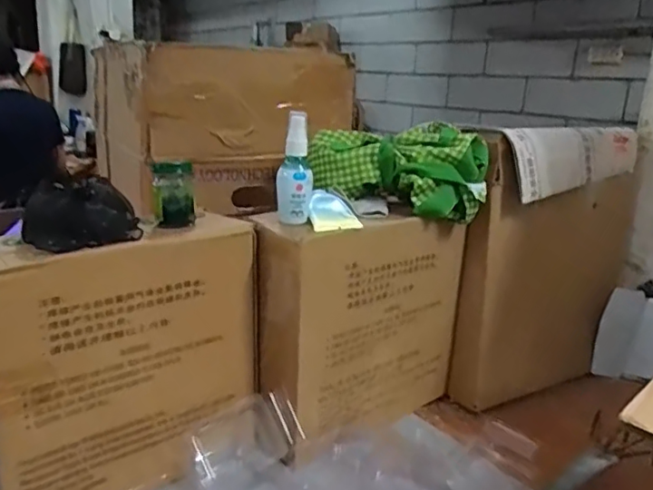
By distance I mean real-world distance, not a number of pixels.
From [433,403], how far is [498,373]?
10.0cm

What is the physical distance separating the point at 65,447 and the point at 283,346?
236 mm

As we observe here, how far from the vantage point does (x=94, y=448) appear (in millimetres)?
580

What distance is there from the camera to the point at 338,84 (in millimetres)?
889

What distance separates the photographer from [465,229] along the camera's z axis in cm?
77.2

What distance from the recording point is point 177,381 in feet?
2.040

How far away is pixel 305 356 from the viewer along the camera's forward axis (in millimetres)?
639

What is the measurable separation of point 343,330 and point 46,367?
0.306 metres

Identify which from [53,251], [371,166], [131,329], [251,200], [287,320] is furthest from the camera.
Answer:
[251,200]

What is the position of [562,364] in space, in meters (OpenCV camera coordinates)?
(0.351, 0.177, 0.873)

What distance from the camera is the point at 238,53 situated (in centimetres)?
84.0

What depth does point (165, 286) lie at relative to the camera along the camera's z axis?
1.898 ft

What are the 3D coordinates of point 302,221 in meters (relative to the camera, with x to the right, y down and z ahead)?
(-0.027, -0.026, 0.658)

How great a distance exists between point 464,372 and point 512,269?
0.512ft

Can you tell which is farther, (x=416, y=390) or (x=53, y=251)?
(x=416, y=390)

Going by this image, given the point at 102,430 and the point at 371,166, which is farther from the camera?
the point at 371,166

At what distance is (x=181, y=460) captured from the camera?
25.44 inches

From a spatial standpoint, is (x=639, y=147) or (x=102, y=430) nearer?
(x=102, y=430)

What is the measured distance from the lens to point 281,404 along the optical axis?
65.6cm

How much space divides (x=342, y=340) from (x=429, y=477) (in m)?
0.172

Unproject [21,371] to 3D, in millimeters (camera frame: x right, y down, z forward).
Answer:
(-264, 109, 508)

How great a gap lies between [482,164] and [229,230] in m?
0.314

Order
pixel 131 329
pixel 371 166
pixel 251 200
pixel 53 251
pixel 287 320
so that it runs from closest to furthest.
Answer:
pixel 53 251 → pixel 131 329 → pixel 287 320 → pixel 371 166 → pixel 251 200
